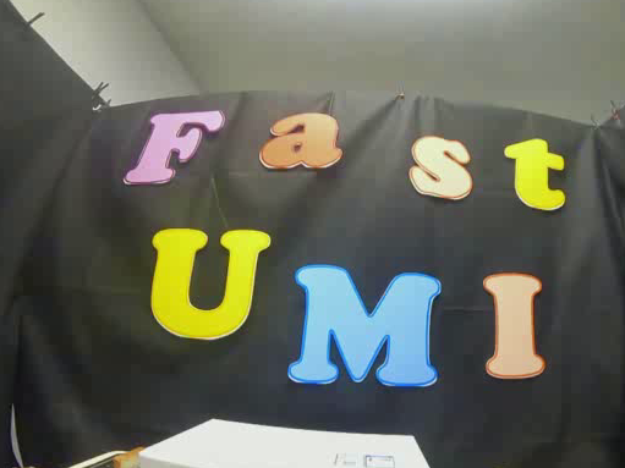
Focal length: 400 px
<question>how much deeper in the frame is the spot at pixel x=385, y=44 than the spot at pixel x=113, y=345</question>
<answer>About 131.1 cm</answer>
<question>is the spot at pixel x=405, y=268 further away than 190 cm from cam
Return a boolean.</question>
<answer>False</answer>
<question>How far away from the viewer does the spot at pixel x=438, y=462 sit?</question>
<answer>About 69.5 cm</answer>
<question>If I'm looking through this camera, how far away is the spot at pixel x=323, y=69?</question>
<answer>About 242.9 cm</answer>
